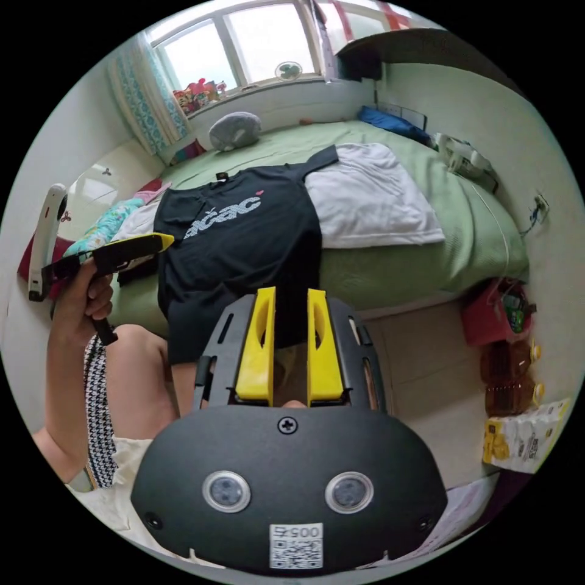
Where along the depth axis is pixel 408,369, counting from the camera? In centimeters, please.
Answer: 65.3cm
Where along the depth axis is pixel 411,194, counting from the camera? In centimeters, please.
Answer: 31.9cm
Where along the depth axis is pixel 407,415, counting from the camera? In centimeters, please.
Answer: 56.2cm
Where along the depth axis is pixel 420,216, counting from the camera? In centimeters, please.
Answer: 30.0cm
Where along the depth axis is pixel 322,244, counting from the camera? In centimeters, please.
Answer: 34.1cm
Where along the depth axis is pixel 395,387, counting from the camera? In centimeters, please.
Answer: 63.6cm
